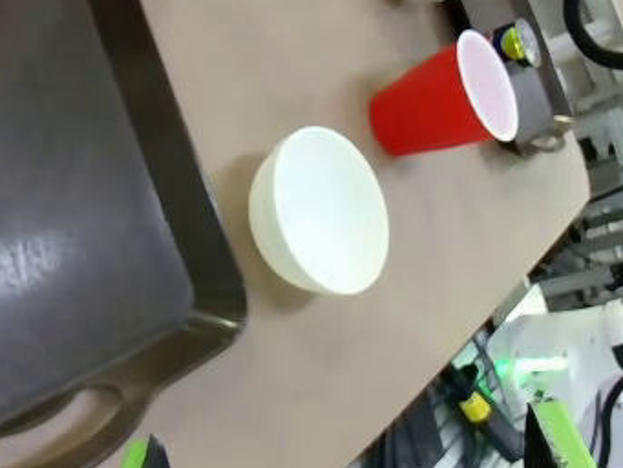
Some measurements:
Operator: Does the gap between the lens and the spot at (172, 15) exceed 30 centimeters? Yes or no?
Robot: yes
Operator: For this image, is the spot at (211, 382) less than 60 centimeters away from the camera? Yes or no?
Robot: yes
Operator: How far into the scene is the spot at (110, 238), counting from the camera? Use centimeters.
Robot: roughly 35.3 centimeters
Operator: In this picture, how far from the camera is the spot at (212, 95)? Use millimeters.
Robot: roughly 441 millimeters
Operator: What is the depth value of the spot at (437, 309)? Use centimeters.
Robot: roughly 59.6 centimeters
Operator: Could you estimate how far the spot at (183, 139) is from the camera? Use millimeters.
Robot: roughly 376 millimeters
